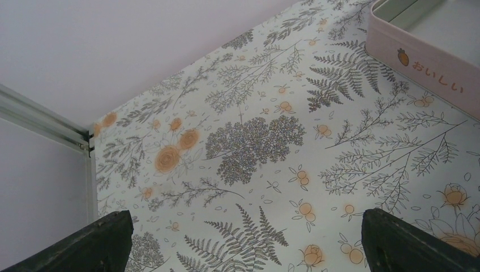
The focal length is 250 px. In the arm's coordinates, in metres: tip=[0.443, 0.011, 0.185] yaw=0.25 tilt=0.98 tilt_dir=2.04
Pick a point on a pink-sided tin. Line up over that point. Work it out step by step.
Pink-sided tin: at (424, 31)
Going straight down, the gripper lands at: (302, 253)
Error right in the picture ≈ 0.187 m
Error up in the picture ≈ 0.254 m
Picture right, in the arm's axes = (cos(yaw), sin(yaw)) = (cos(0.25), sin(0.25)) = (0.969, 0.247)
Picture up, in the arm's axes = (-sin(yaw), cos(yaw)) = (-0.247, 0.969)
Move = error right * picture right + error up * picture up = 0.187 * (0.969, 0.247) + 0.254 * (-0.247, 0.969) = (0.118, 0.292) m
Target = tip + move = (0.443, 0.011) + (0.118, 0.292) = (0.561, 0.303) m
Length of the move = sqrt(0.118^2 + 0.292^2) = 0.315 m
Lined up to begin with (within 0.02 m)? 0.315 >= 0.02, so no
